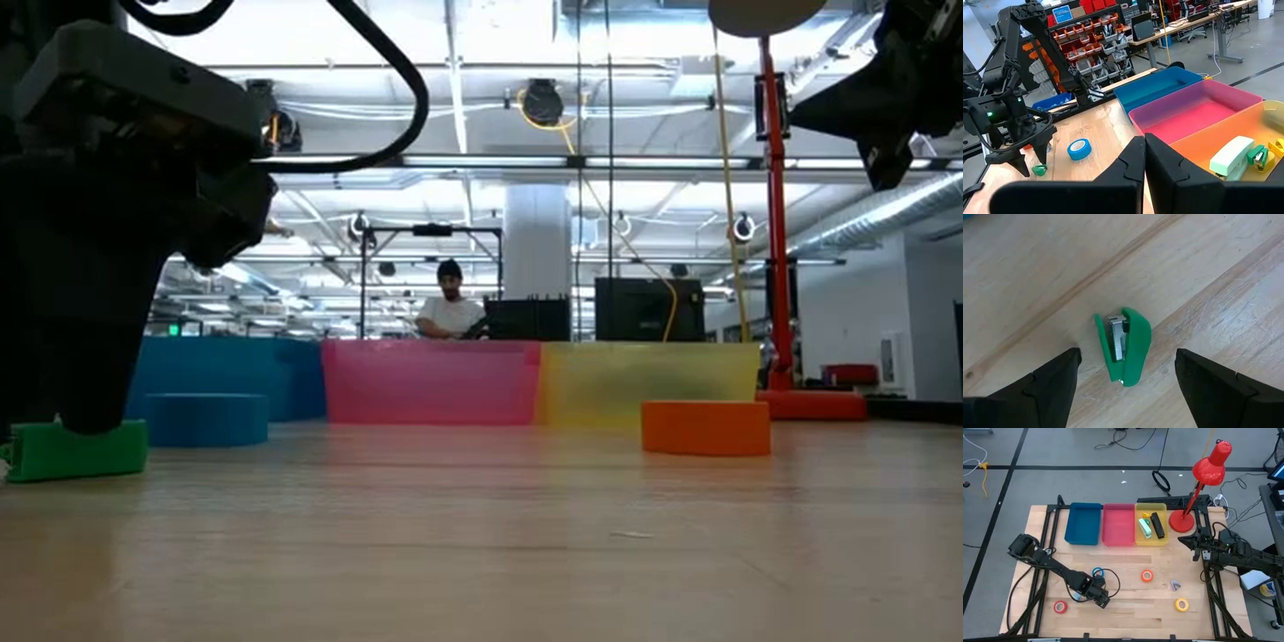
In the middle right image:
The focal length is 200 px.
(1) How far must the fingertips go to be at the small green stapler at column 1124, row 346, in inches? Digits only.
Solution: 0.6
